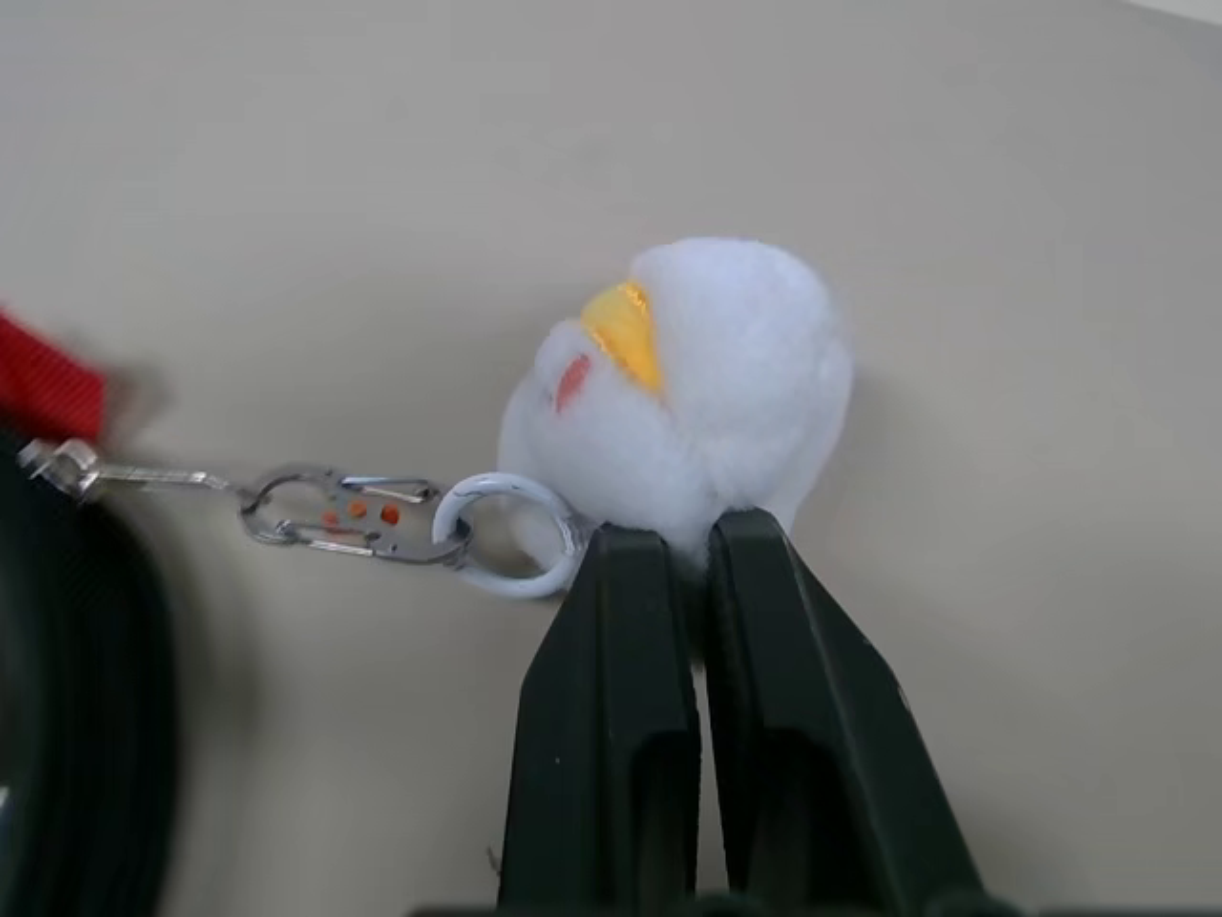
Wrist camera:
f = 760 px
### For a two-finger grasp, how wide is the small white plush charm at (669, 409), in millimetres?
Around 39 millimetres, I'd say.

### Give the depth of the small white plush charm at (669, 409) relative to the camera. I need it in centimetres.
About 9.0 centimetres.

